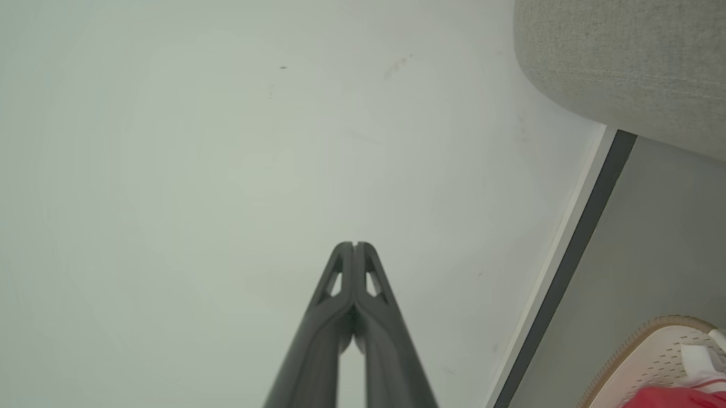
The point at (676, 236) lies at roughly 497 mm from the camera.
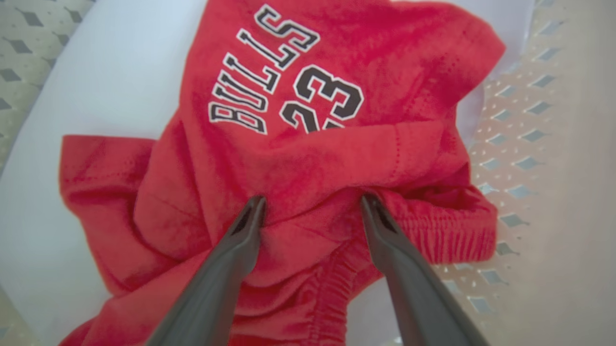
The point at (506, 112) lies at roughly 112 mm from the camera.
